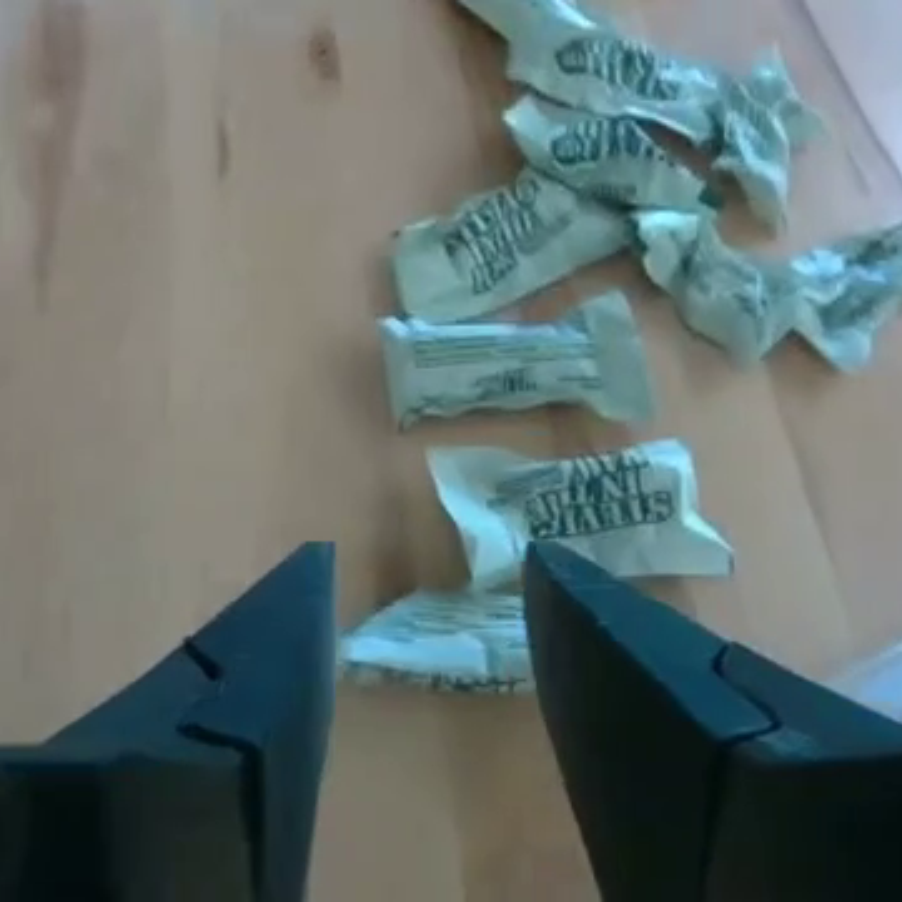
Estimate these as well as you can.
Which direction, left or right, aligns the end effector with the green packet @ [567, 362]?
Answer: To center on the green packet @ [567, 362], the arm must translate right.
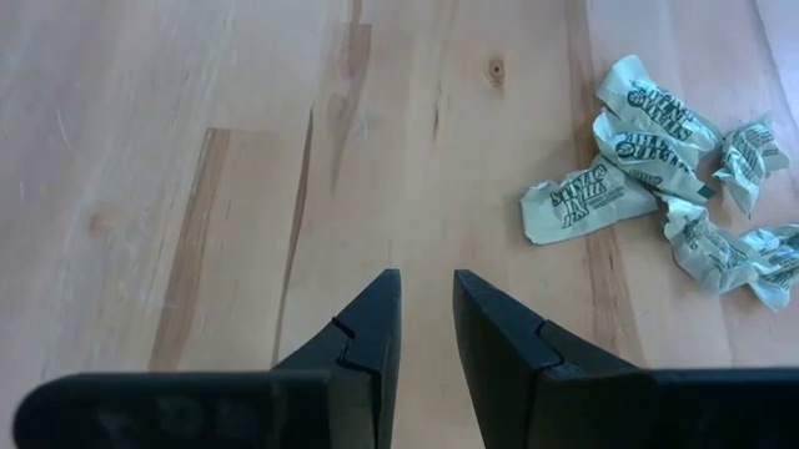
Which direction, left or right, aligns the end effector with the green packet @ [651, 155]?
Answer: To center on the green packet @ [651, 155], the arm must translate right.
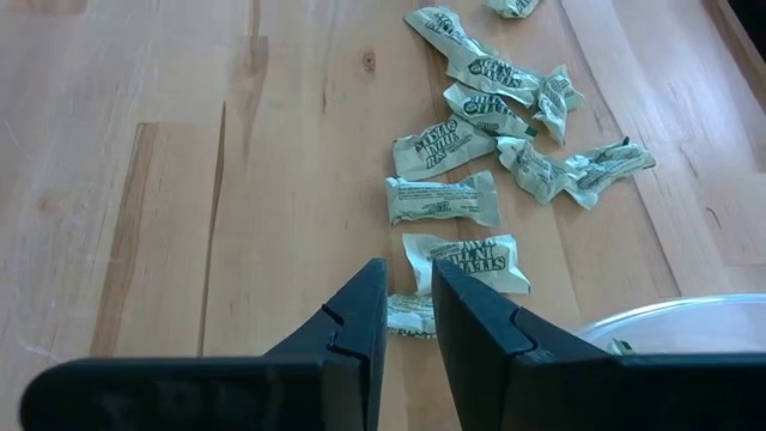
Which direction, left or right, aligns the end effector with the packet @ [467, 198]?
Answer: To center on the packet @ [467, 198], the arm must translate right.
